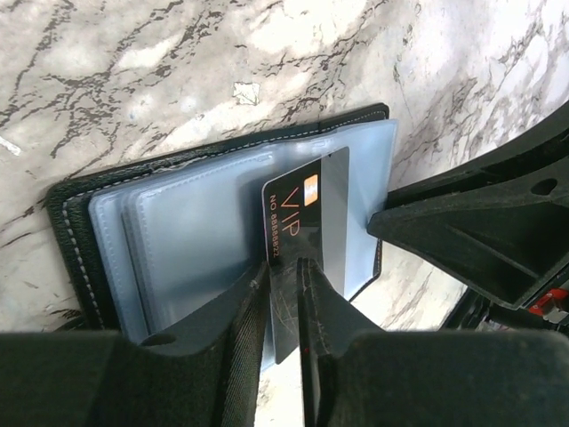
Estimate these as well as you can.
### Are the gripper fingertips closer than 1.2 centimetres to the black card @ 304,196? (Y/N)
N.

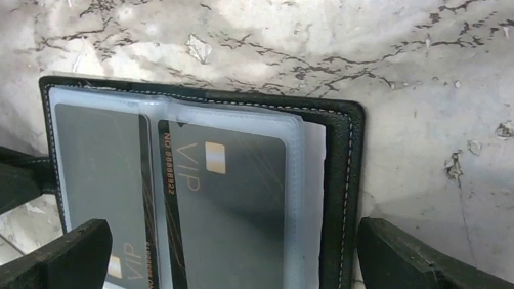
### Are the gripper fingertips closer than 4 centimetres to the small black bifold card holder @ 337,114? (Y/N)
N.

